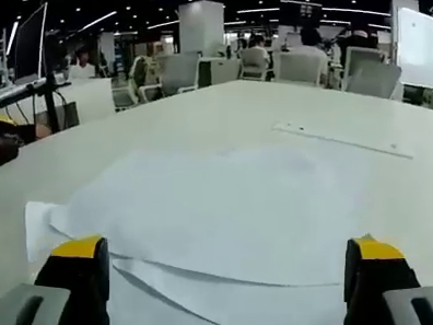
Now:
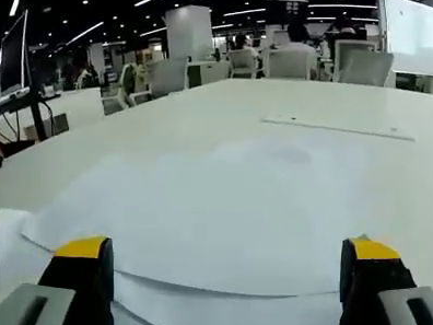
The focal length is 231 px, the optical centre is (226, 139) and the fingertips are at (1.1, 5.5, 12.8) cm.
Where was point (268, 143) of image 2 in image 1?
[277, 150]
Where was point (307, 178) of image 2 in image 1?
[313, 186]
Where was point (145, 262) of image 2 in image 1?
[170, 252]
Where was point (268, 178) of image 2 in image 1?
[277, 185]
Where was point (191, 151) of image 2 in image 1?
[206, 154]
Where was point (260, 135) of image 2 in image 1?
[270, 141]
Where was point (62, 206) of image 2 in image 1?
[85, 199]
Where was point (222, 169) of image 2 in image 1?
[235, 173]
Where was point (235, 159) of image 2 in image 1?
[246, 163]
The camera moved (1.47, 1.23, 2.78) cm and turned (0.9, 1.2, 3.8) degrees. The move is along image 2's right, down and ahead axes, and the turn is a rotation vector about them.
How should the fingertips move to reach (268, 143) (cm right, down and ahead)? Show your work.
Match in image 1: (277, 150)
Lens distortion: small
Without the rotation = (277, 150) rotated by (-0.9, -1.2, -3.8) degrees = (273, 150)
Shift in y = 150 − 143 = 7 px, too small to triangulate
Estimated depth ≈ 33.0 cm
Right of the camera = (x − centre x) × depth / focal length = (268 − 226) × 33.0 / 231 = 6.0 cm
Down from the camera = (y − centre y) × depth / focal length = (143 − 139) × 33.0 / 231 = 0.6 cm
From the fingertips = (right, down, depth) − fingertips = (6.0, 0.6, 33.0) − (1.1, 5.5, 12.8) = (4.9, -4.9, 20.2) cm
Between the fingers? no
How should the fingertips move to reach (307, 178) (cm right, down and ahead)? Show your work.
Match in image 1: (313, 186)
Lens distortion: small
Without the rotation = (313, 186) rotated by (-0.9, -1.2, -3.8) degrees = (311, 184)
Shift in y = 184 − 178 = 6 px, too small to triangulate
Estimated depth ≈ 23.4 cm
Right of the camera ≈ 8.7 cm
Down from the camera ≈ 4.3 cm
From the fingertips = (right, down, depth) − fingertips = (8.7, 4.3, 23.4) − (1.1, 5.5, 12.8) = (7.6, -1.2, 10.6) cm
Between the fingers? no
